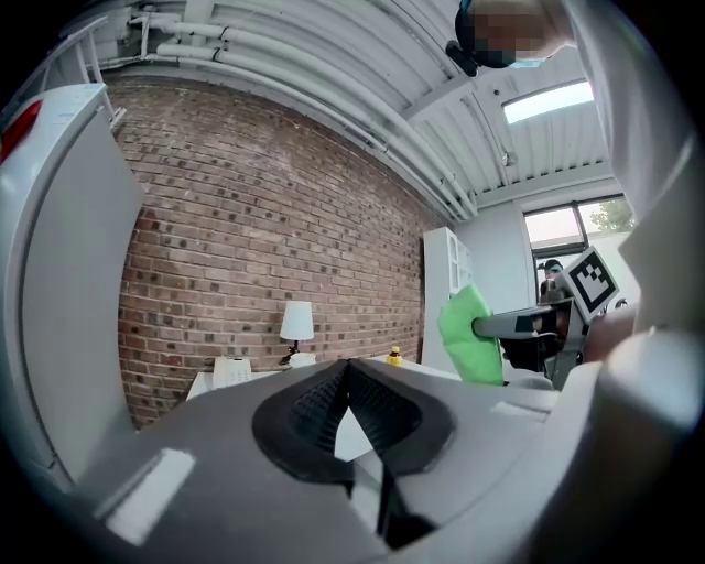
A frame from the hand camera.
Estimate how far from the lens the bottle at pixel <396, 356> is. Tell me briefly. Looks like 25.6 inches.
depth of the spot at pixel <234, 190>
Tell me briefly. I'd estimate 27.8 inches.
Tell me how far into the scene the spot at pixel <449, 293> sits, measured from the camera. Tell me briefly. It's roughly 56.1 inches from the lens.
